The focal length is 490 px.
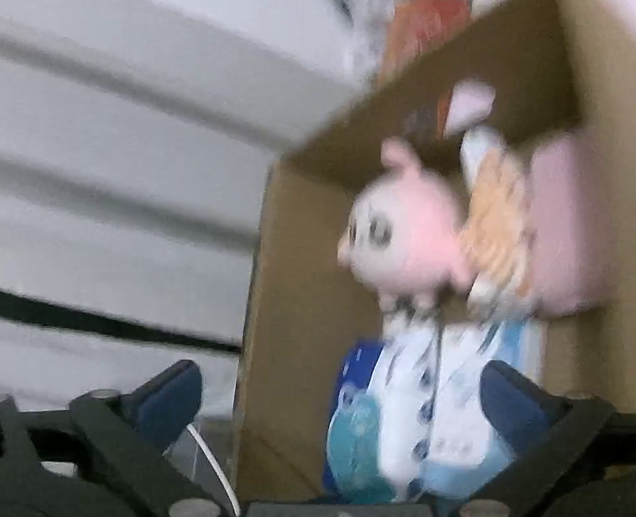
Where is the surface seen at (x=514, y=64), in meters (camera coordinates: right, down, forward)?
(0.114, -0.115, 0.258)

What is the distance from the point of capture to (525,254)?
10.65 inches

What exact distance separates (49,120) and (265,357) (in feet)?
4.556

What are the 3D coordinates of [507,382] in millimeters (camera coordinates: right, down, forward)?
(44, 29, 107)

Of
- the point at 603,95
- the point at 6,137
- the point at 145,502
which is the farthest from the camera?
the point at 6,137

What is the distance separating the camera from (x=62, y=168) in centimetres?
137.6

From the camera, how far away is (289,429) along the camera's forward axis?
35.7 centimetres

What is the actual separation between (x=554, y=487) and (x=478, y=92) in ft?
0.900

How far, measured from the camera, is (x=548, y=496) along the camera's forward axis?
6.0 cm

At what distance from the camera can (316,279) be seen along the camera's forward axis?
403 millimetres

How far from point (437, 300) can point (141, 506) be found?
12.19 inches

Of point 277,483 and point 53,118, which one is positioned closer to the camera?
point 277,483

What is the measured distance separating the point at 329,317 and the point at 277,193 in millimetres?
111

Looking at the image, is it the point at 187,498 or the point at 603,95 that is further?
the point at 603,95

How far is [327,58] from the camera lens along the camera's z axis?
5.326 ft

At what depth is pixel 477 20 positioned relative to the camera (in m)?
0.242

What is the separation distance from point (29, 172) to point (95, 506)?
1.553m

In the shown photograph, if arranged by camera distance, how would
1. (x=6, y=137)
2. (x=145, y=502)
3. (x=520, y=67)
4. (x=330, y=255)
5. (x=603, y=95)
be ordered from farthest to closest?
(x=6, y=137) → (x=330, y=255) → (x=520, y=67) → (x=603, y=95) → (x=145, y=502)

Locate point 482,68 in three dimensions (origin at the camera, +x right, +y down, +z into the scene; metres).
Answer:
(0.099, -0.115, 0.271)

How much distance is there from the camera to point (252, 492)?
33.0cm

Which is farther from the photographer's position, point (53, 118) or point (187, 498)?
point (53, 118)

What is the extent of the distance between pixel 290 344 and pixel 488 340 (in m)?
0.156

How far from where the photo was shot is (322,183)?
16.98 inches
